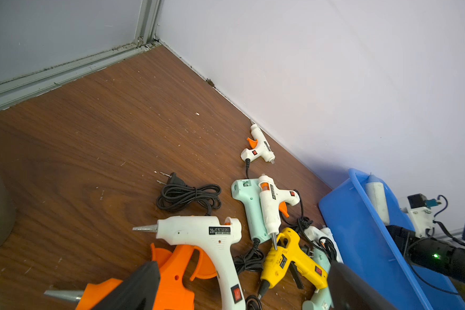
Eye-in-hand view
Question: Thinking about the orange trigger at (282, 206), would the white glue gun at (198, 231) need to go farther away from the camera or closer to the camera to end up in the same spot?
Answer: Farther.

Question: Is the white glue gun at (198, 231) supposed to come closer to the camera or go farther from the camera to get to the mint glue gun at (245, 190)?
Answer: Farther.

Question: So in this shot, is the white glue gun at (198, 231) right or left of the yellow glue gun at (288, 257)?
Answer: Left.

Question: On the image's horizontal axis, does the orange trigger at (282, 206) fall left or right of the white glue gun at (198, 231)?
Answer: Right.

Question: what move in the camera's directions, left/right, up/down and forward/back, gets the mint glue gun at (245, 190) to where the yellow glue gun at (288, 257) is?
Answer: Right: 7.0 centimetres; down: 10.1 centimetres; back: 2.9 centimetres.

